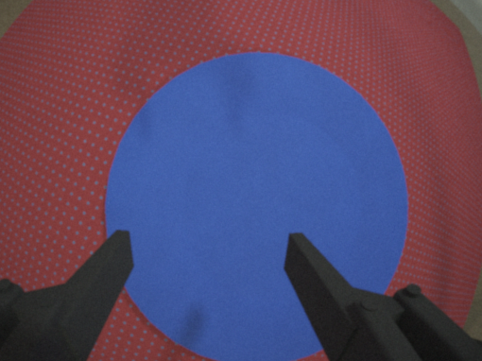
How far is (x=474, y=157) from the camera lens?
0.256 meters

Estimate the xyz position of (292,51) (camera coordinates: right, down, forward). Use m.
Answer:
(0.054, -0.127, 0.208)

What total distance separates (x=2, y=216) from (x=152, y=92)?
0.615ft

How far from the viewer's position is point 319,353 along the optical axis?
17.1 centimetres

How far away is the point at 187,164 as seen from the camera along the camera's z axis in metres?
0.169

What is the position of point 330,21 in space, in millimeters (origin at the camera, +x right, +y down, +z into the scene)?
(115, -190, 228)

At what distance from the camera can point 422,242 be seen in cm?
20.7

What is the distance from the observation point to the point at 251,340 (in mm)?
152

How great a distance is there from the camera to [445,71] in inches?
10.71

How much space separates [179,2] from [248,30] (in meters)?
0.084

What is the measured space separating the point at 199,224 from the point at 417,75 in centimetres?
34.3

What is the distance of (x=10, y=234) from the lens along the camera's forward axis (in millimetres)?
135

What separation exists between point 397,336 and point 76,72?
26.3 centimetres

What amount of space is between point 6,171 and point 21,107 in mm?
66

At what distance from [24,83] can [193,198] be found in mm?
218

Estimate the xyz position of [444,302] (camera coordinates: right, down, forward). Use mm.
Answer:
(281, 168, 208)

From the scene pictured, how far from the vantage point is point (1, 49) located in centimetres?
14.9

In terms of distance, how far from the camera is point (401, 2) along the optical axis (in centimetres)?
28.5
